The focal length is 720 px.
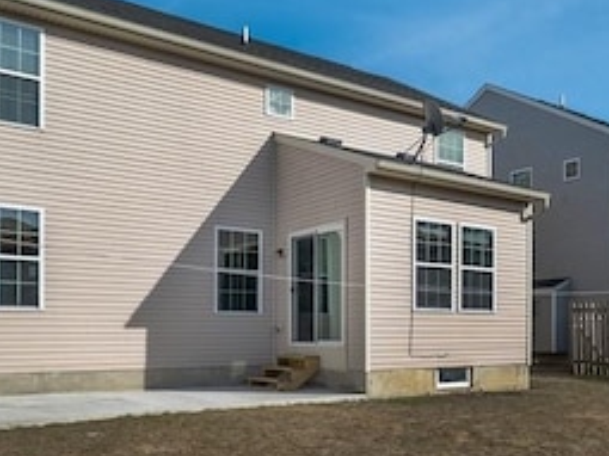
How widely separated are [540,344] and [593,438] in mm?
13330

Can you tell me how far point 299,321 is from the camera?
13648 mm

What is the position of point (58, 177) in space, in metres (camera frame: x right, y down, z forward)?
(-3.77, -0.78, 12.86)

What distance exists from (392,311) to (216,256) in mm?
3802

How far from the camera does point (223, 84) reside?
14408 millimetres

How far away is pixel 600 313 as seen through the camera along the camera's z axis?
15173 millimetres

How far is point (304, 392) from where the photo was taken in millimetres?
12101

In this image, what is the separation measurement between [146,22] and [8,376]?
264 inches

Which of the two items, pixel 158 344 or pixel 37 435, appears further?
pixel 158 344

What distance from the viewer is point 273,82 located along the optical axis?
49.0 ft

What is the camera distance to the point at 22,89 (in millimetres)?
12793

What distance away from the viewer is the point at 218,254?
46.2ft

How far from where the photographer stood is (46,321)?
12.5 m

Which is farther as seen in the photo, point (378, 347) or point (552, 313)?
point (552, 313)

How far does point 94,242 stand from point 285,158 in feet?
12.2

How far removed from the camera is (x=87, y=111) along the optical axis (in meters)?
13.2

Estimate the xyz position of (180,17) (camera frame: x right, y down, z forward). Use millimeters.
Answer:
(-2529, -4600, 17100)

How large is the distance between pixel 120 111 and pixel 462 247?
6323 mm

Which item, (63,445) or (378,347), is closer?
(63,445)

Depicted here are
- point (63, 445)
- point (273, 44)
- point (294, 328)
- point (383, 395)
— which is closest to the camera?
point (63, 445)

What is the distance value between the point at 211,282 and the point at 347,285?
302 cm

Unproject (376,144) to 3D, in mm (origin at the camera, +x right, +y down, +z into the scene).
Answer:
(1652, -1829, 15979)

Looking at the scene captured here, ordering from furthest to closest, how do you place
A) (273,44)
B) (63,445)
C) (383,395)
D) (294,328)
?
(273,44), (294,328), (383,395), (63,445)
